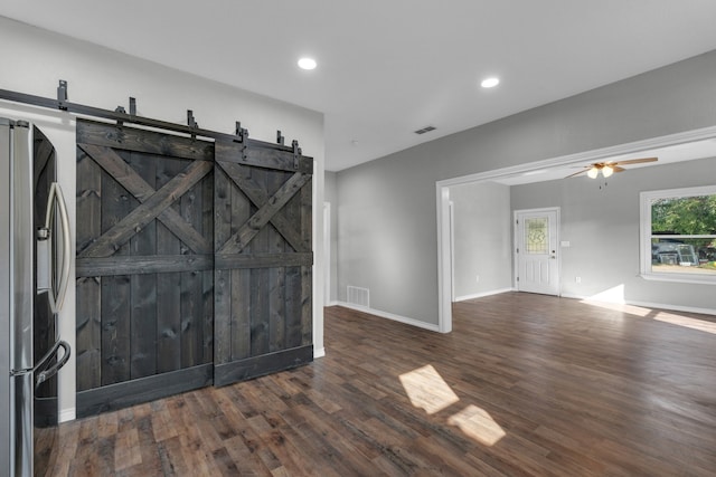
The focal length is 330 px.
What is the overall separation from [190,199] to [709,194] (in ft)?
26.4

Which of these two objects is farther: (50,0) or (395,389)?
(395,389)

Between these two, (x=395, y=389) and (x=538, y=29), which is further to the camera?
(x=395, y=389)

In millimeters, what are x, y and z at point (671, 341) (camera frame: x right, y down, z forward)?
(3932, 1290, 4133)

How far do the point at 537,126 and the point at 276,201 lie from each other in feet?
9.60

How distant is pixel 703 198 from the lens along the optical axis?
228 inches

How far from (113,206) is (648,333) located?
6347mm

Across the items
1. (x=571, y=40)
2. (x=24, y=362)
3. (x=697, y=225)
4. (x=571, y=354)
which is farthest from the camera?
(x=697, y=225)

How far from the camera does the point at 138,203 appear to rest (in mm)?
2658

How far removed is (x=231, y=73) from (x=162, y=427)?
285cm

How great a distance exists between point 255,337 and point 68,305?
4.66ft

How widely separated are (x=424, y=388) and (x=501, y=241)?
6.13 m

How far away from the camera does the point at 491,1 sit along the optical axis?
2070mm

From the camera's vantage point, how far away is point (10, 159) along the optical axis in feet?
4.71

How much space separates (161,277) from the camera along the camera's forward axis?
9.00ft

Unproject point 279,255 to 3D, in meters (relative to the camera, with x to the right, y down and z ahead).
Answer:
(-0.79, 0.17, 3.30)

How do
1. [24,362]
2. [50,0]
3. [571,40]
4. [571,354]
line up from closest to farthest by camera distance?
[24,362] < [50,0] < [571,40] < [571,354]

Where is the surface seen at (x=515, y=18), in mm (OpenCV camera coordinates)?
(1059, -1485, 2223)

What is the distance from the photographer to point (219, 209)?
9.64ft

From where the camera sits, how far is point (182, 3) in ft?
6.81

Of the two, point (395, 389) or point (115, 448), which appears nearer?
point (115, 448)

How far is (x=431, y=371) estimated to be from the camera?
10.8 feet

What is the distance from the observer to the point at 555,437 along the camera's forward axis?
216cm
